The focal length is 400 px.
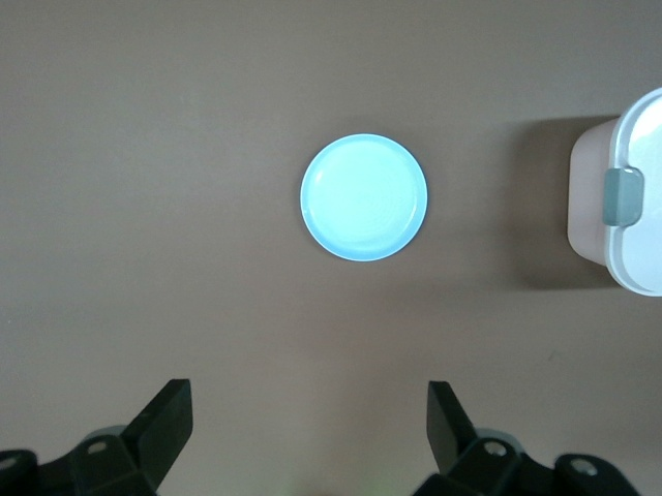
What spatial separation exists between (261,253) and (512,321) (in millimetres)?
412

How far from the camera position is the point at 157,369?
25.94 inches

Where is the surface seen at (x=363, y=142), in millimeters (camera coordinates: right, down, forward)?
(43, -161, 583)

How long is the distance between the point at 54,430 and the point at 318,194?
0.605 m

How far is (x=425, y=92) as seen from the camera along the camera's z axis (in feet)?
1.912

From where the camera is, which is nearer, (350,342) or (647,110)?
(647,110)

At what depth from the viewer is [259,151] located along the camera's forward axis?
0.600 metres

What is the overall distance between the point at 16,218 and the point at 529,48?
81.7 cm

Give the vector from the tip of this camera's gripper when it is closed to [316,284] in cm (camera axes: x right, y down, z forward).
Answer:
(-1.8, -1.1, 46.7)

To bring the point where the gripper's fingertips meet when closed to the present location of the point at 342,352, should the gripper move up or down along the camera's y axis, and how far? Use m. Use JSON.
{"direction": "down", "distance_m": 0.100}

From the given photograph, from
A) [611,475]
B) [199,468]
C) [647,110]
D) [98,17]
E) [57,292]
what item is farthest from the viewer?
[199,468]

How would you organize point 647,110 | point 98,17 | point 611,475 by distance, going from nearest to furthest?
1. point 611,475
2. point 647,110
3. point 98,17

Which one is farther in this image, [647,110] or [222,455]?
[222,455]

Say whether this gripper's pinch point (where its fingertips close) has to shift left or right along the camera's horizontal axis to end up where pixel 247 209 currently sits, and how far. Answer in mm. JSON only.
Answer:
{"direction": "left", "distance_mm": 122}

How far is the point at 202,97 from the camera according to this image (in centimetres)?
59.0

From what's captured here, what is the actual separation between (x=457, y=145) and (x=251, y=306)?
15.79 inches

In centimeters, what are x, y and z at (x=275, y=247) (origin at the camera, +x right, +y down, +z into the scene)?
(-9.1, -0.8, 62.3)

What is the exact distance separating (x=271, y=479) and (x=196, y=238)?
0.433m

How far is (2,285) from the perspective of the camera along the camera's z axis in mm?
641

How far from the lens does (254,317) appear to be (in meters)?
0.641

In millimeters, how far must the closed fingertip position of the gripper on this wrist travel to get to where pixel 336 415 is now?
543

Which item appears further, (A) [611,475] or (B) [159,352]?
(B) [159,352]

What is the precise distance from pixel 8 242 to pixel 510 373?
830 millimetres

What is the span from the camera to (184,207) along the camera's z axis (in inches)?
24.25

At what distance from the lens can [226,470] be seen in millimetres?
685

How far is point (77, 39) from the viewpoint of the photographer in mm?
581

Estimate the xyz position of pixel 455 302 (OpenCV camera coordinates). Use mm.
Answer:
(191, 79, 631)
